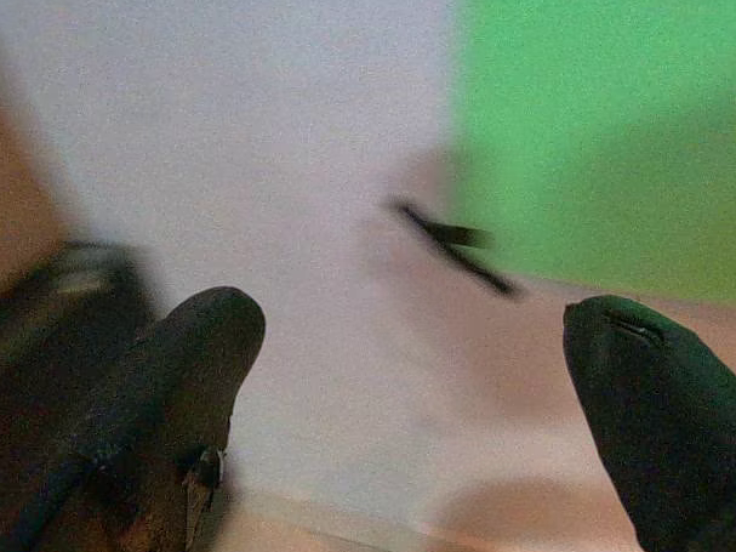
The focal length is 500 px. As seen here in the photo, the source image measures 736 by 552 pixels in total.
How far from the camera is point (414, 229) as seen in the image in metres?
0.400

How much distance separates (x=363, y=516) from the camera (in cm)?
82.0

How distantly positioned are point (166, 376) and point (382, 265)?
370 mm

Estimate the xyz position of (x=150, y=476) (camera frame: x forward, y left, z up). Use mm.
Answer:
(64, 28, -26)

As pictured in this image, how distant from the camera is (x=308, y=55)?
0.341 metres

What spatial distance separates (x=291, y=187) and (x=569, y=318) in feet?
1.131

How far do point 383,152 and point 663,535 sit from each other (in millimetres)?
327

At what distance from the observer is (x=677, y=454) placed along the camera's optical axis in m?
0.067

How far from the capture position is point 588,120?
30.3cm

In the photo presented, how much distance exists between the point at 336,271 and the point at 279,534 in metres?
0.568

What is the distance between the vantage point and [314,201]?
16.51 inches

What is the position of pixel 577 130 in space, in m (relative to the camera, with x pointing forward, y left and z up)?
(0.308, -0.132, 0.091)

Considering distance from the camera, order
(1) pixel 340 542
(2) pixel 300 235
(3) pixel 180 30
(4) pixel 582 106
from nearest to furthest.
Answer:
1. (4) pixel 582 106
2. (3) pixel 180 30
3. (2) pixel 300 235
4. (1) pixel 340 542

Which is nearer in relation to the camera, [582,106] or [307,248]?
[582,106]

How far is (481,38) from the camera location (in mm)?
296

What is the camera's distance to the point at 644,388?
7.4cm

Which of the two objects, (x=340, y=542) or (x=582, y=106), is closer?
(x=582, y=106)

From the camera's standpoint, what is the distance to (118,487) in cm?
5.9

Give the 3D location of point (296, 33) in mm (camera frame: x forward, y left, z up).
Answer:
(334, 48, 164)

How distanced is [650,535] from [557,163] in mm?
292

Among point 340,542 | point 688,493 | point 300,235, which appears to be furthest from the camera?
point 340,542

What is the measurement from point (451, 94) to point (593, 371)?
27.2 cm

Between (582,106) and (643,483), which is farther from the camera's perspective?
(582,106)
